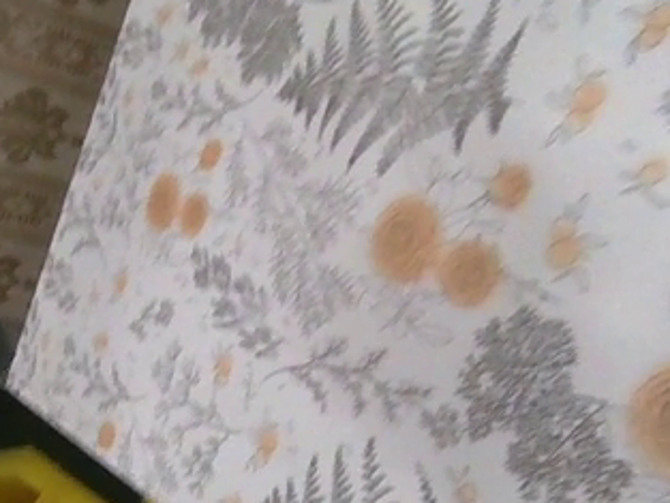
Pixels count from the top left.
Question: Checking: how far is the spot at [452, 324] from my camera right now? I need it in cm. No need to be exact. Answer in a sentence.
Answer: The depth of the spot at [452, 324] is 37 centimetres.

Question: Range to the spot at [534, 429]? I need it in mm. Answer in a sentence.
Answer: Measured from the camera, the spot at [534, 429] is 332 millimetres away.

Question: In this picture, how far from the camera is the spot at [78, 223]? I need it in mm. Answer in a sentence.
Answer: The spot at [78, 223] has a depth from the camera of 639 millimetres.

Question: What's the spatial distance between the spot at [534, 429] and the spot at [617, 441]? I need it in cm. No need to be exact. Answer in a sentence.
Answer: The segment joining the spot at [534, 429] and the spot at [617, 441] has a length of 3 centimetres.

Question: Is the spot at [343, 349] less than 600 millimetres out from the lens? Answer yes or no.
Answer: Yes.

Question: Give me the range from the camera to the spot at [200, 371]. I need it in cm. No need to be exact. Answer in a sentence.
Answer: The distance from the camera to the spot at [200, 371] is 49 centimetres.

